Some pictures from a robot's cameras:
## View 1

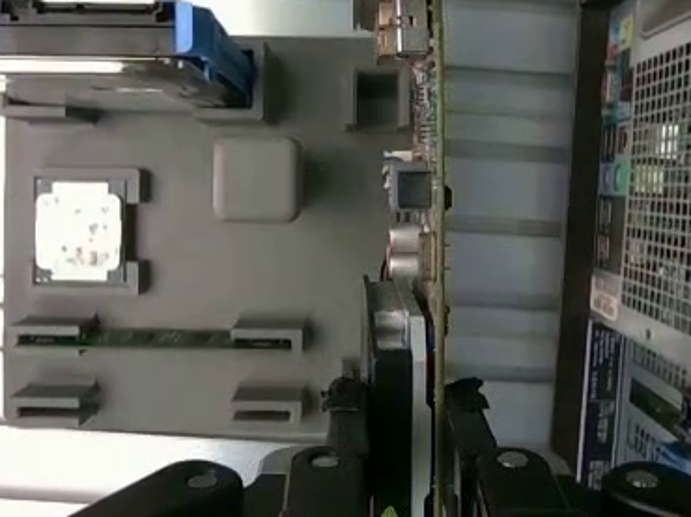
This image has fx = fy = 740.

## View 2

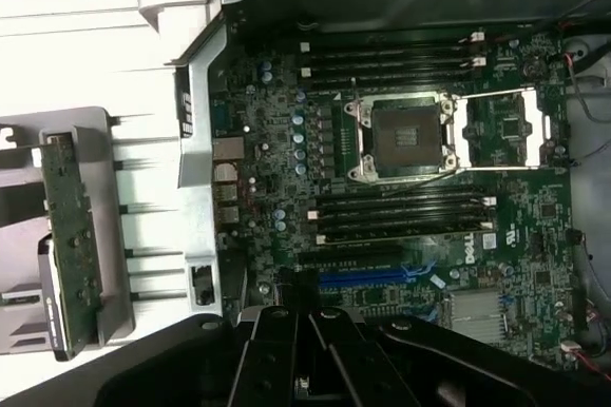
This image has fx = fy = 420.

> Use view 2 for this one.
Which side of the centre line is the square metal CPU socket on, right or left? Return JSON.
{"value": "right"}
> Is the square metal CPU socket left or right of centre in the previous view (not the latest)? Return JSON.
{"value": "left"}
